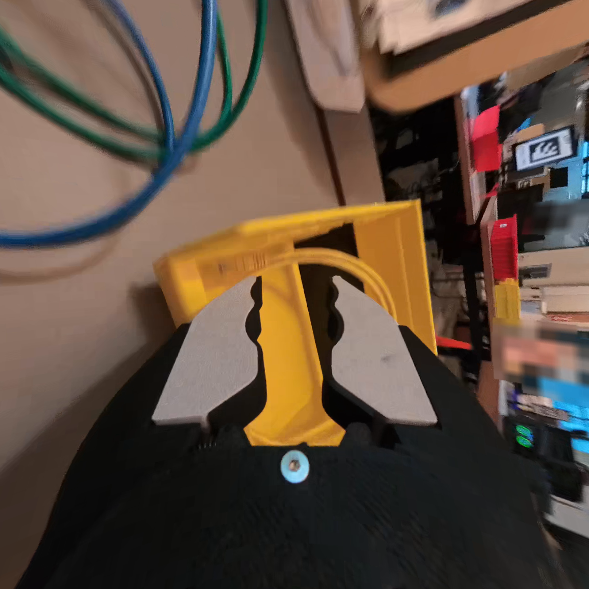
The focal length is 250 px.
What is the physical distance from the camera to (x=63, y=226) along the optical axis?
14.2 centimetres

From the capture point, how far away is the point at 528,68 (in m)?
1.008

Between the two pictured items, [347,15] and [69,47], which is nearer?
[69,47]

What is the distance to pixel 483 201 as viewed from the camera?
5.542ft

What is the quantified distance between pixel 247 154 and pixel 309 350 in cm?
22.2

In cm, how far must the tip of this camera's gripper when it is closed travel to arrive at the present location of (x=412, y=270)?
24.7

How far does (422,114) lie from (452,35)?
5.162 feet

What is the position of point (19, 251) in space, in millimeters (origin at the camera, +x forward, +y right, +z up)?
(130, -145, 23)

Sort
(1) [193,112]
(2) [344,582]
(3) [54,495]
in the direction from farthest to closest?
(3) [54,495] > (1) [193,112] > (2) [344,582]

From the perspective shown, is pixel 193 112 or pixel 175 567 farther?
pixel 193 112

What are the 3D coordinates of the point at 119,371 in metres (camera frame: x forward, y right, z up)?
(0.161, -0.114, -0.050)

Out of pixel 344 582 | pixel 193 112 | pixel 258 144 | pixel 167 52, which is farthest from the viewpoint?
pixel 258 144

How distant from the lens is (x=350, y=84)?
38.6cm

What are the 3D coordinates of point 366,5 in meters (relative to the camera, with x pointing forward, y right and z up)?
(0.208, 0.060, 0.244)

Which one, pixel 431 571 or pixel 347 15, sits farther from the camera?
pixel 347 15

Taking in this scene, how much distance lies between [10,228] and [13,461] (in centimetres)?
12.0

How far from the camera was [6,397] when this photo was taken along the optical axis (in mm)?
126

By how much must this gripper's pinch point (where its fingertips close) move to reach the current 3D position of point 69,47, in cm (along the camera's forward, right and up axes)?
(0.1, -13.3, 13.7)

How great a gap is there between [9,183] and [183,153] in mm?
96

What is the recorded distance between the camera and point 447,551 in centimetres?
4.0

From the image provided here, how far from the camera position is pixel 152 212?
0.584ft

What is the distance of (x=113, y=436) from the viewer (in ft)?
0.192

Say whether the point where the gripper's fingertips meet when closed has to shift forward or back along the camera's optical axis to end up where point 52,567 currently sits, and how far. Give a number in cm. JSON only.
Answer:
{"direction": "back", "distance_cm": 10.4}

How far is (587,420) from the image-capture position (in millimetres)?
1307

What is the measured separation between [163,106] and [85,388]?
0.192 meters

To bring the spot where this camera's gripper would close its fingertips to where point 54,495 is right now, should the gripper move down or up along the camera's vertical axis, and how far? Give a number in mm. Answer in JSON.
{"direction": "down", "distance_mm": 119}

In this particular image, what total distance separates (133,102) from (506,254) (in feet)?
5.628
